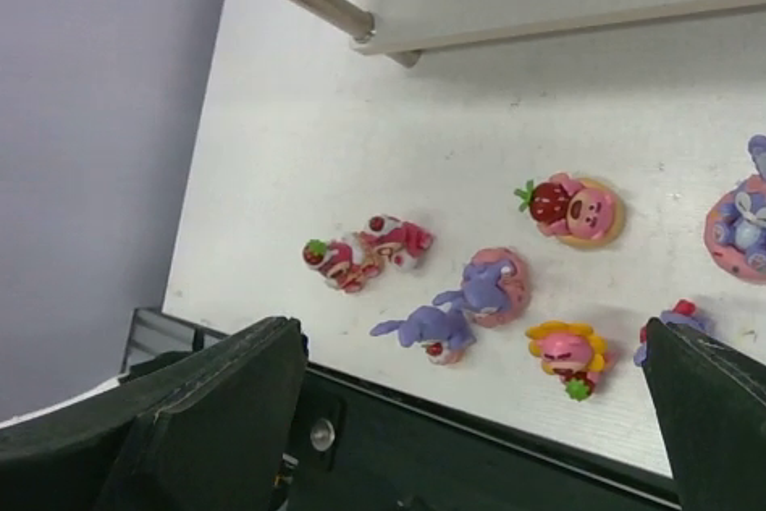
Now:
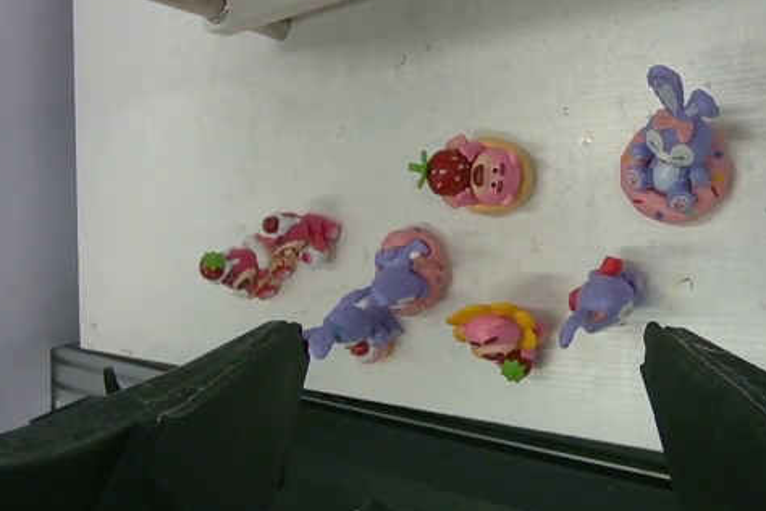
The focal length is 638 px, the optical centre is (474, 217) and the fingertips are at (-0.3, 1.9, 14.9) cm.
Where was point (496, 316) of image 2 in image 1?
[573, 334]
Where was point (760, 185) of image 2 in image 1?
out of view
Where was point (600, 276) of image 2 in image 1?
[673, 314]
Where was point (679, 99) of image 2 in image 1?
out of view
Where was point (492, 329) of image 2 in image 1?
[567, 345]
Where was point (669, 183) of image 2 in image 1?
[750, 242]
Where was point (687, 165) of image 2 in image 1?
out of view
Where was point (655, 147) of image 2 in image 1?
[742, 208]
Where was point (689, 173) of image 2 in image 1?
out of view
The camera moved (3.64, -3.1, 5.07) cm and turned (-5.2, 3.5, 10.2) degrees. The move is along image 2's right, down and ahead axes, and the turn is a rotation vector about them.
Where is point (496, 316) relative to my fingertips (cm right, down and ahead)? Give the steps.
Same point in image 1: (573, 334)
Lens distortion: small
Corrected for the turn = (573, 334) rotated by (5.2, -3.5, -10.2) degrees = (546, 259)
Disparity in y = 259 - 316 = -57 px
Pixels from centre = 259 - 217 = 42 px
Depth = (focal length · move down - pixels from centre · move ahead) / disparity = (638 · (-3.1) - 42 · 5.07) / (-57) = (-1977.8 - 212.94) / (-57) = -2190.74 / (-57) = 38.4 cm
Right of the camera = (x - centre x) · depth / focal length = (496 - 474) · 38.4 / 638 = 1.3 cm
Down from the camera = (y - centre y) · depth / focal length = (316 - 217) · 38.4 / 638 = 6.0 cm
From the fingertips = (right, down, depth) - fingertips = (1.3, 6.0, 38.4) - (-0.3, 1.9, 14.9) = (1.6, 4.1, 23.5) cm
Between the fingers? no
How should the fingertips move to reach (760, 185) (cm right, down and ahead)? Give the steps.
Same point in image 1: out of view, so can't triangulate
Depth ≈ 35.8 cm
Right of the camera = (x - centre x) · depth / focal length = (760 - 474) · 35.8 / 638 = 16.0 cm
Down from the camera = (y - centre y) · depth / focal length = (185 - 217) · 35.8 / 638 = -1.8 cm
From the fingertips = (right, down, depth) - fingertips = (16.0, -1.8, 35.8) - (-0.3, 1.9, 14.9) = (16.3, -3.7, 20.9) cm
Between the fingers? no
